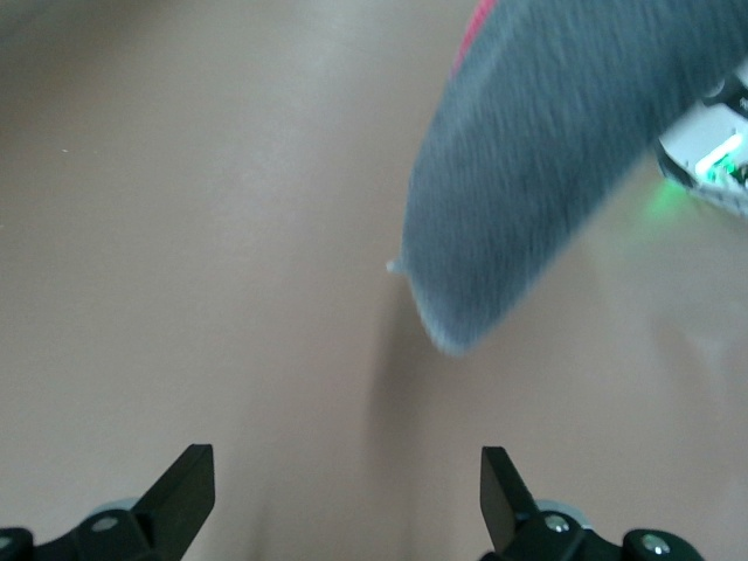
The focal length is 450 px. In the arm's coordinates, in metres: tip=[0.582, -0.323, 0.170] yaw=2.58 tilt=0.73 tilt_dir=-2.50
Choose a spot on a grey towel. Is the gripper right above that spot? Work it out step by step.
Grey towel: at (567, 88)
Going straight down, the gripper lands at: (285, 516)
Offset right in the picture ≈ 0.049 m
Offset up in the picture ≈ 0.101 m
Picture right, in the arm's axes = (cos(yaw), sin(yaw)) = (cos(2.58), sin(2.58)) = (-0.846, 0.533)
Picture up, in the arm's axes = (-sin(yaw), cos(yaw)) = (-0.533, -0.846)
Move = offset right × picture right + offset up × picture up = 0.049 × (-0.846, 0.533) + 0.101 × (-0.533, -0.846) = (-0.095, -0.059) m
New position = tip + move = (0.582, -0.323) + (-0.095, -0.059) = (0.487, -0.382) m
Distance to move = √((-0.095)² + (-0.059)²) = 0.112 m
Lined up (within 0.02 m)? 0.112 ≥ 0.02, so no
